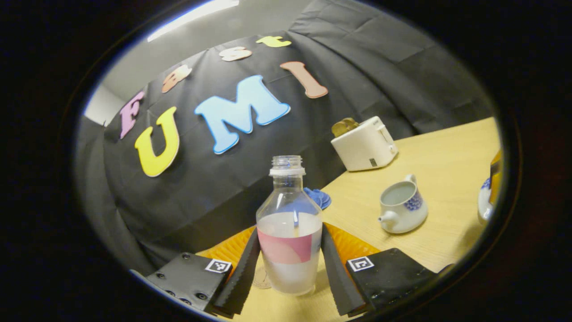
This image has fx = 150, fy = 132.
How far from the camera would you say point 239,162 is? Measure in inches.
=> 21.3 inches
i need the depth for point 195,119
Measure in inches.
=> 20.5 inches
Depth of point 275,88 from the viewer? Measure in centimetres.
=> 59.1 centimetres
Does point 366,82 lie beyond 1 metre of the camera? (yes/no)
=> no
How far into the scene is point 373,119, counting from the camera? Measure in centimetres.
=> 39.8 centimetres
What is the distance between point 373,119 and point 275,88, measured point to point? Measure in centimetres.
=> 46.0 centimetres
